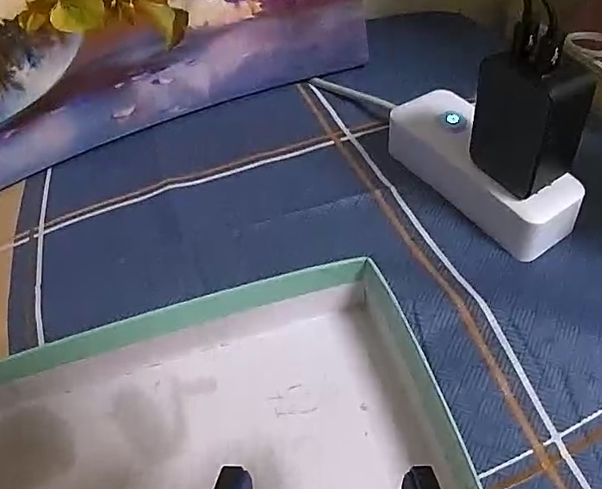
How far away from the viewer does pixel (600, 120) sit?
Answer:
I'd say 0.338 meters.
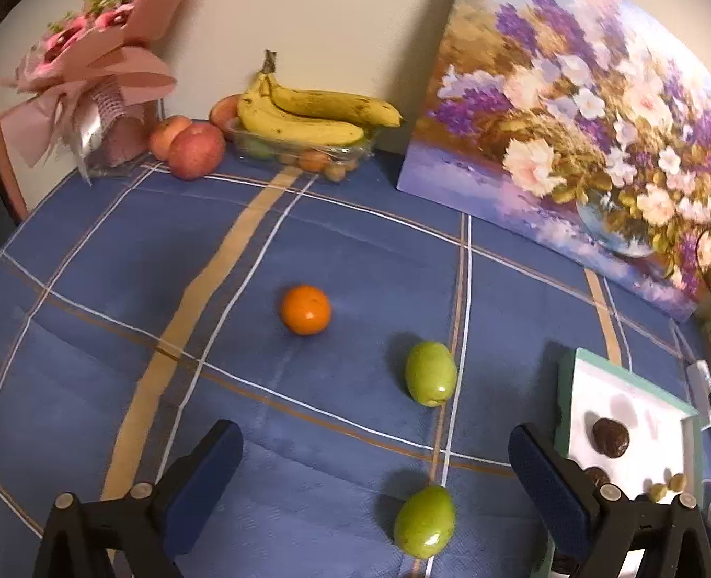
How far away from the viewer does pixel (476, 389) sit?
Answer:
I'd say 0.243 meters.
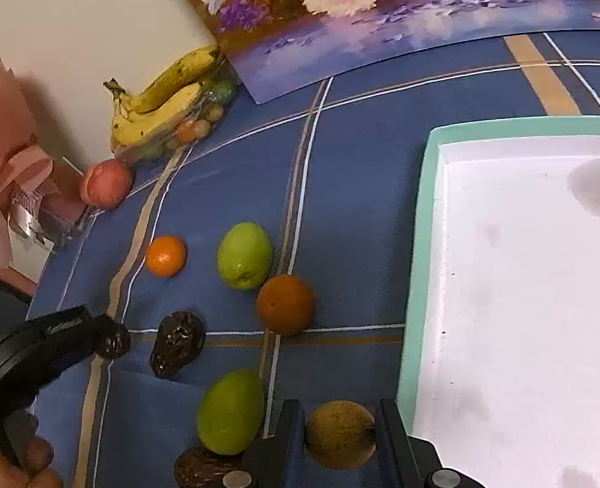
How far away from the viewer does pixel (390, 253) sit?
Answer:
I'd say 0.219 meters.
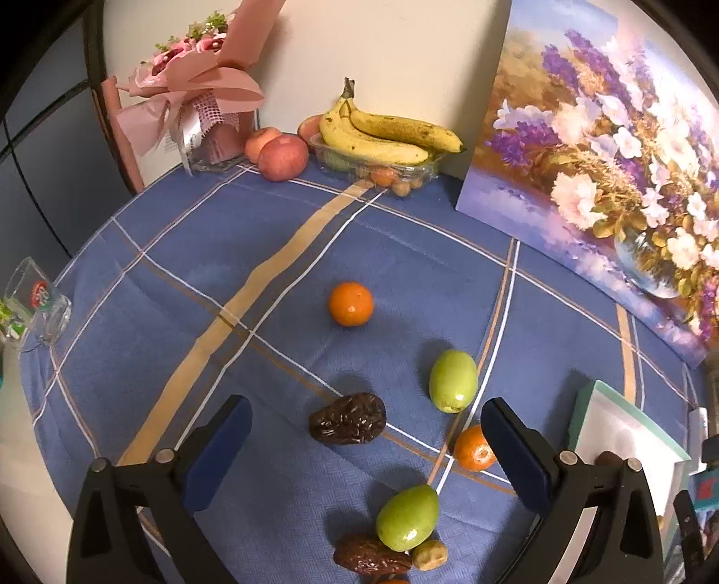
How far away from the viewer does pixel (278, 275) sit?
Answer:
I'd say 0.268 meters.
